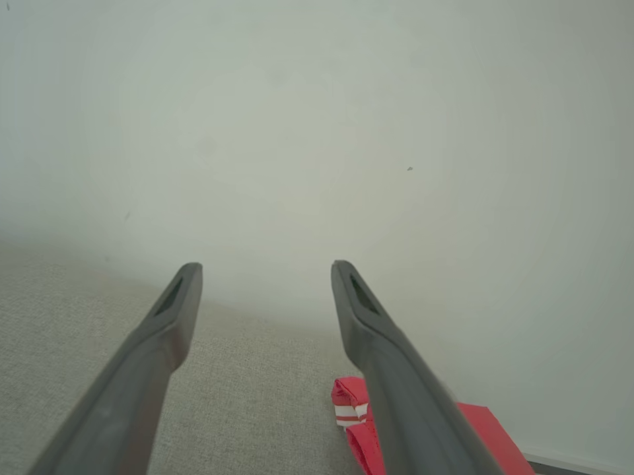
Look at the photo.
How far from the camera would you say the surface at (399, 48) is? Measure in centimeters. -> The surface at (399, 48) is at a depth of 41.5 centimeters.
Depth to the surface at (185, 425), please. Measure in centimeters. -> From the viewpoint of this photo, the surface at (185, 425) is 22.2 centimeters away.
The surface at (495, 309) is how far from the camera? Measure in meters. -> From where the picture was taken, the surface at (495, 309) is about 0.549 meters away.
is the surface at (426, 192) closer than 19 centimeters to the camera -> no
